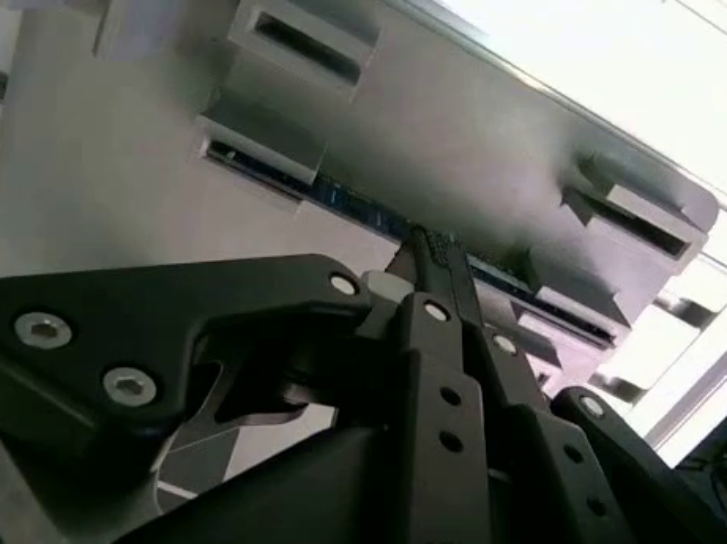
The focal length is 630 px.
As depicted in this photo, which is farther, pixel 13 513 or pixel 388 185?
pixel 388 185

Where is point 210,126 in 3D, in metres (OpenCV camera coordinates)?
(-0.041, -0.039, 0.171)

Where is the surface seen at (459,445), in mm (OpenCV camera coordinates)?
(13, 24, 86)

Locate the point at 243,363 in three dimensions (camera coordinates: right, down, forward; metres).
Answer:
(-0.020, 0.016, 0.107)

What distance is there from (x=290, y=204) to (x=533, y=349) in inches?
3.90

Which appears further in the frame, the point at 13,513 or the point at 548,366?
the point at 548,366

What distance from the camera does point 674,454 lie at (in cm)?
25.2

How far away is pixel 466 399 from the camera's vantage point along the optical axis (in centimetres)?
9.7

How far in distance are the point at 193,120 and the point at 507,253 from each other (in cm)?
10.9

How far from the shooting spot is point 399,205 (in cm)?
20.4

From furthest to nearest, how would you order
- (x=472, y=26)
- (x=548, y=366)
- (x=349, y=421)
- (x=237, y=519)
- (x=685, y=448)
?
(x=685, y=448) → (x=548, y=366) → (x=472, y=26) → (x=349, y=421) → (x=237, y=519)

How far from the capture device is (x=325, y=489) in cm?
7.7

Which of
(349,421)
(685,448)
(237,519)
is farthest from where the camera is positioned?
(685,448)

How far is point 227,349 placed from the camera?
0.100 m

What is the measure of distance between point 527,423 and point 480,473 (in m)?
0.021

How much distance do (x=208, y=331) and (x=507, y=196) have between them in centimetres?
13.3

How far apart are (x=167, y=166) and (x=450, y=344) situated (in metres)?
0.126

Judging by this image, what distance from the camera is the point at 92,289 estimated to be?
3.48 inches

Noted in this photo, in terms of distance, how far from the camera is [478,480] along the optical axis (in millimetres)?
80

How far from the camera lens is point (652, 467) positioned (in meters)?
0.107

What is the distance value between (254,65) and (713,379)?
20.3 centimetres

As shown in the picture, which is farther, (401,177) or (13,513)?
(401,177)

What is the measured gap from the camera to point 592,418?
11.6cm
